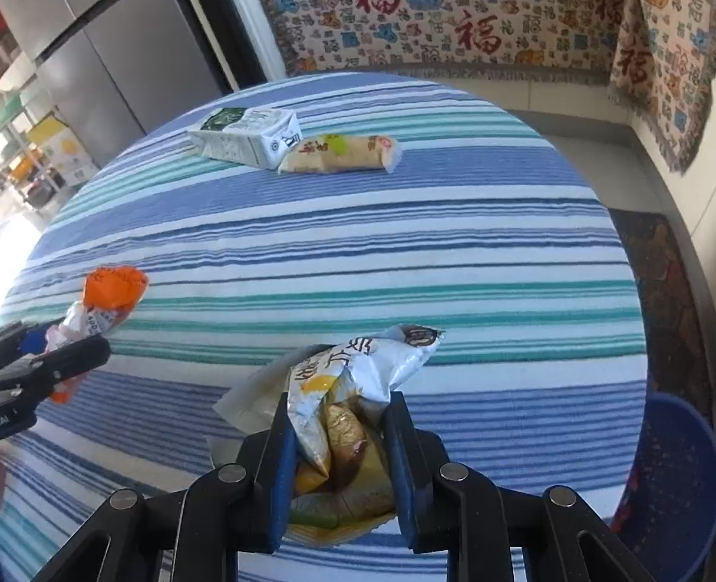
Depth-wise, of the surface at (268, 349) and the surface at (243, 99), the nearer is the surface at (268, 349).
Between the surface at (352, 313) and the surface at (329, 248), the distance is 2 inches.
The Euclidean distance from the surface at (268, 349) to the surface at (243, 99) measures 15 inches.
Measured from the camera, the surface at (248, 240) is 10 inches away.
